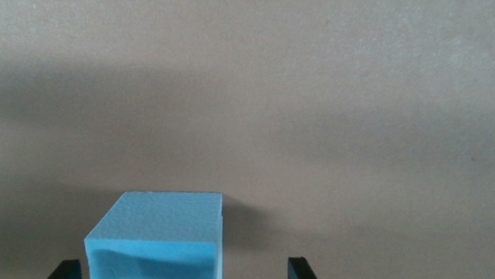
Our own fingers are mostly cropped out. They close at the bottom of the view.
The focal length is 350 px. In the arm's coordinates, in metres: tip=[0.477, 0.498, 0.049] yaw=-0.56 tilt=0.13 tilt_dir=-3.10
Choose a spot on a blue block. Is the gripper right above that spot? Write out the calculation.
Blue block: at (155, 272)
Where the gripper would land: (185, 265)
Gap right in the image ≈ -0.009 m
Gap up in the image ≈ 0.009 m
Image right, in the arm's axes = (cos(yaw), sin(yaw)) = (cos(-0.56), sin(-0.56)) = (0.847, -0.531)
Image up, in the arm's axes = (-sin(yaw), cos(yaw)) = (0.531, 0.847)
Move = gap right × image right + gap up × image up = -0.009 × (0.847, -0.531) + 0.009 × (0.531, 0.847) = (-0.003, 0.012) m
Goal = tip + move = (0.477, 0.498) + (-0.003, 0.012) = (0.474, 0.510) m
Distance to move = √((-0.003)² + 0.012²) = 0.012 m
Lined up (within 0.02 m)? 0.012 < 0.02, so yes
